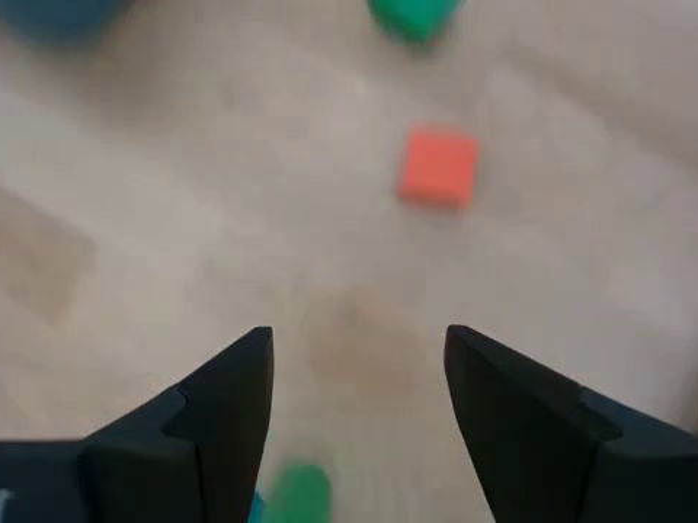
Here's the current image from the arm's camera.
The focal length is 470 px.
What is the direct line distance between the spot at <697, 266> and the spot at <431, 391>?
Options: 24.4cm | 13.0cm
13.0cm
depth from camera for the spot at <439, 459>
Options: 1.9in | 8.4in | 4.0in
8.4in
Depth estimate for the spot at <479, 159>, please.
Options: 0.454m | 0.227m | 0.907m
0.227m
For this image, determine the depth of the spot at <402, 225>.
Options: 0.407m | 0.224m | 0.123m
0.224m
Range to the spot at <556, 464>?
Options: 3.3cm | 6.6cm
6.6cm
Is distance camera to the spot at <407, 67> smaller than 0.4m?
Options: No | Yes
Yes
